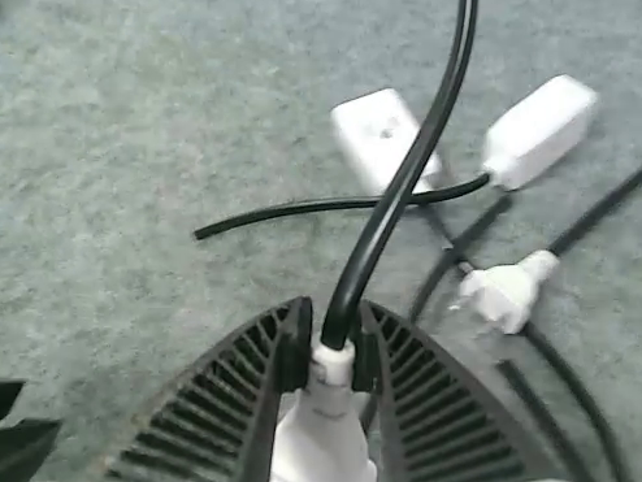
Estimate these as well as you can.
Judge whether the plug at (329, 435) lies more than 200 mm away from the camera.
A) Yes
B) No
B) No

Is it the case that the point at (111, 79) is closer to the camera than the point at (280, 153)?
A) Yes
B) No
B) No

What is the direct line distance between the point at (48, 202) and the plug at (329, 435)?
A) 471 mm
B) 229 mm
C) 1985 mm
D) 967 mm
B) 229 mm

